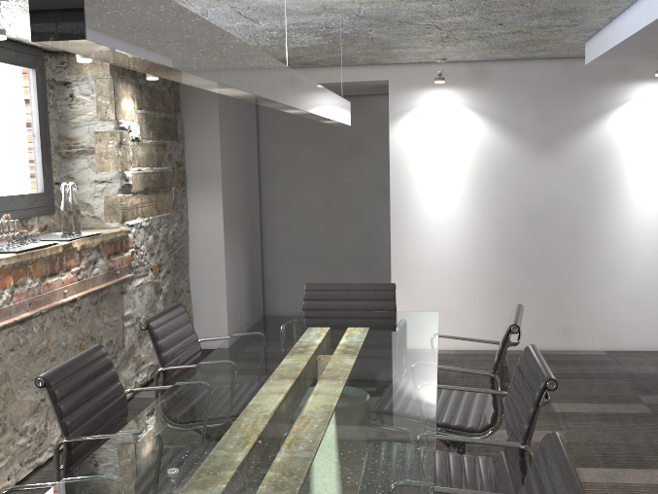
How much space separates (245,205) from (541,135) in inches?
102

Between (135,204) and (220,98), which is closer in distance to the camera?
(135,204)

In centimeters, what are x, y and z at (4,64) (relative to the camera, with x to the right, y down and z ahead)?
(-176, -99, 475)

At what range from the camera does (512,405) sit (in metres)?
2.75

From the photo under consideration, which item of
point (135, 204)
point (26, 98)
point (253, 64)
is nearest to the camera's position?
point (253, 64)

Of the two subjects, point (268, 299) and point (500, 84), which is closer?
point (500, 84)

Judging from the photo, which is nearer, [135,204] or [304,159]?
[135,204]

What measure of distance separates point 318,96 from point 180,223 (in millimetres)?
3566

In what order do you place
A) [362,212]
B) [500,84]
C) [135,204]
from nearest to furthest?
[135,204]
[500,84]
[362,212]

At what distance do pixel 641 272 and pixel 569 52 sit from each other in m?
1.69

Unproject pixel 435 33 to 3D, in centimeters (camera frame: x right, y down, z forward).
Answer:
(60, -119, 486)

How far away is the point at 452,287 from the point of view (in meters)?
6.51

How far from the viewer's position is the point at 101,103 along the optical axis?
529cm

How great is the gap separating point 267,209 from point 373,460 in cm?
596

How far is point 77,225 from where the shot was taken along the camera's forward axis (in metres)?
4.82

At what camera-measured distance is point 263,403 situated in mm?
2721

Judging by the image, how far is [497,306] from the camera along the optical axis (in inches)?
255

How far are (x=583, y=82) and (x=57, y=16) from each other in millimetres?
5644

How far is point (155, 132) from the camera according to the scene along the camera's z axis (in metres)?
6.02

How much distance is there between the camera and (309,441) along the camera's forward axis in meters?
2.34

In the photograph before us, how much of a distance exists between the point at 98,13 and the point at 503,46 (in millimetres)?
4675

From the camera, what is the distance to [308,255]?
802cm

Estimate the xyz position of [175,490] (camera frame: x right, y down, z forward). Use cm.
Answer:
(-36, 57, 201)
